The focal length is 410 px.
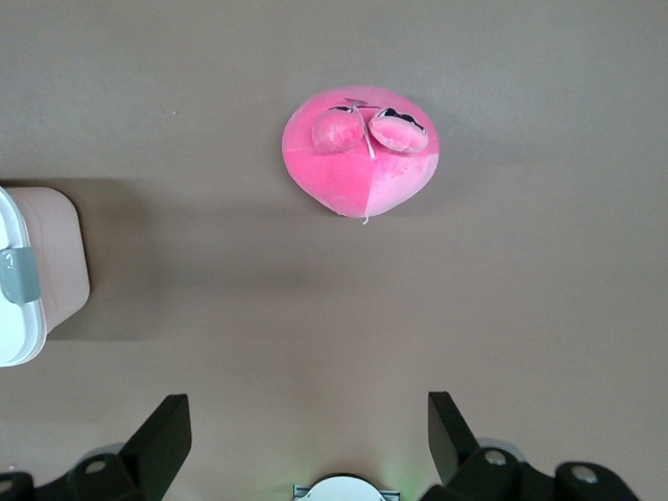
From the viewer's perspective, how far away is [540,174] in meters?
0.548

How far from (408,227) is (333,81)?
22.2 centimetres

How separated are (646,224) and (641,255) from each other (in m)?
0.044

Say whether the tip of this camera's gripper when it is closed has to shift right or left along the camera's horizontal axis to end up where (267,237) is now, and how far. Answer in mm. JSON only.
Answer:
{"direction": "left", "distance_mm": 90}

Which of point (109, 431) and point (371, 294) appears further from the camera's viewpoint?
point (109, 431)

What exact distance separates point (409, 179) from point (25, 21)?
556mm

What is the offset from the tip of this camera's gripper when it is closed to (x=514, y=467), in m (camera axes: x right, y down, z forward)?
(0.055, -0.006, -0.064)

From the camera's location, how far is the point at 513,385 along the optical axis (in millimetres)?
631

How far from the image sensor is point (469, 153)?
547 mm

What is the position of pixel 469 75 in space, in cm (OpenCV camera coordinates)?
(17.3, -23.0, 52.2)

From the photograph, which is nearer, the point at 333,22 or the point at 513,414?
the point at 333,22

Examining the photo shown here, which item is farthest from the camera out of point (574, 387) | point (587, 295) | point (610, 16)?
point (574, 387)

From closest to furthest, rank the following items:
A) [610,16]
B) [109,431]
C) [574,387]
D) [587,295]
[610,16] < [587,295] < [574,387] < [109,431]

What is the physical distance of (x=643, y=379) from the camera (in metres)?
0.615

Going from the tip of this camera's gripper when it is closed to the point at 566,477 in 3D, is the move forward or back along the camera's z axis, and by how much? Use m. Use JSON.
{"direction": "back", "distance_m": 0.069}

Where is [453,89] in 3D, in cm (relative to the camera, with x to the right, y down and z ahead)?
(15.4, -21.4, 52.8)

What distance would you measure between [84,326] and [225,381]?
0.812ft

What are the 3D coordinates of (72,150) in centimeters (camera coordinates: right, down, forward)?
(-38.2, -14.7, 58.0)

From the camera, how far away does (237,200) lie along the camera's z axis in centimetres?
58.4

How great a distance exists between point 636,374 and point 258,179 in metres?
0.642

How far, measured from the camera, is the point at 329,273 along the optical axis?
0.604 m

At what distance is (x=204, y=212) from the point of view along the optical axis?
1.941ft

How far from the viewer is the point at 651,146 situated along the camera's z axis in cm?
53.0

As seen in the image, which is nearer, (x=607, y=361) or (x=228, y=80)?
(x=228, y=80)

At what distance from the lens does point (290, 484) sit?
0.709 m

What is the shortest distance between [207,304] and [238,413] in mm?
200

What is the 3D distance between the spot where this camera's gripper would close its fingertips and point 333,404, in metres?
0.532
